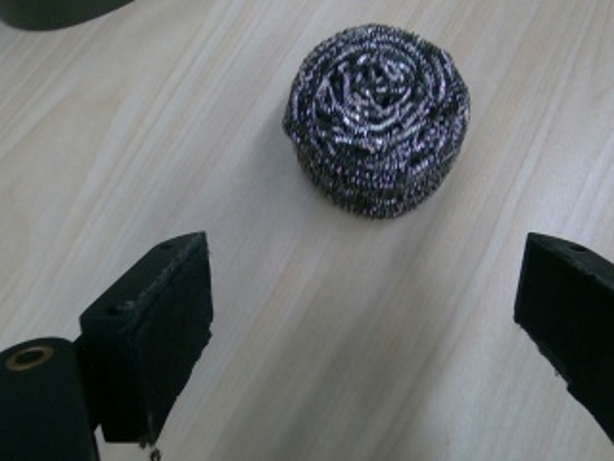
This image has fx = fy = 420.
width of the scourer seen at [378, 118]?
I'd say 5.5 cm.
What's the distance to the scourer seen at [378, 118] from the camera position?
The depth is 12.2 cm.
